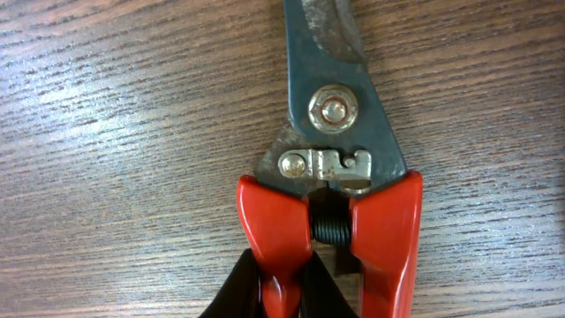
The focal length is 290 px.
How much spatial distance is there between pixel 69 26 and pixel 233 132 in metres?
0.060

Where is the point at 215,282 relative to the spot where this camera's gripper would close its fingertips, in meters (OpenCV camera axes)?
(-0.023, 0.010, 0.009)

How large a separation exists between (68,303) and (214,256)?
67 mm

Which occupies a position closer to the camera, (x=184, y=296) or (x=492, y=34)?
(x=492, y=34)

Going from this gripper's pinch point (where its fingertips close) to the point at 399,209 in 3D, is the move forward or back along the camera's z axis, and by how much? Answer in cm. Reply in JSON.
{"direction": "back", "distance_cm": 1.8}

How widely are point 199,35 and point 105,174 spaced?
57 mm

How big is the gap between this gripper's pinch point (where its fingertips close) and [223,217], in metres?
0.024

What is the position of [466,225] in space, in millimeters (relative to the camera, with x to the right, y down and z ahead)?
(58, 21, 88)

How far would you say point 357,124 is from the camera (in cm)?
7.6

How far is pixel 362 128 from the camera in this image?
0.248 feet

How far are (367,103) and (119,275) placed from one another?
10.7cm

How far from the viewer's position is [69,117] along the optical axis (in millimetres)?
94

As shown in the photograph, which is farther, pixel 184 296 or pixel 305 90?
pixel 184 296

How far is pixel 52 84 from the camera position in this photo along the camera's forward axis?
0.301ft

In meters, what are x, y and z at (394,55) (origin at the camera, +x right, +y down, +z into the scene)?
(0.032, -0.028, 0.079)

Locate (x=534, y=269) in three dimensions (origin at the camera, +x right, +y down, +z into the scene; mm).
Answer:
(80, 35, 90)

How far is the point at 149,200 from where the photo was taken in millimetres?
98

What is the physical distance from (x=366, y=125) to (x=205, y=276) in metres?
0.077

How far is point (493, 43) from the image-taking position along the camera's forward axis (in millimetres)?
76

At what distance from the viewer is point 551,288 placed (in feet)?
0.297

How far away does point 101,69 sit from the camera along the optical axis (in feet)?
0.292

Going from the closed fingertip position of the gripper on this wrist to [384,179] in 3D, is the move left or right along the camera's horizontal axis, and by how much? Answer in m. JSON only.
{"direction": "right", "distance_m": 0.029}

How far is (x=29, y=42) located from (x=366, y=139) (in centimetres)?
10.7

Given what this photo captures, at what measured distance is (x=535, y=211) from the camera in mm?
85
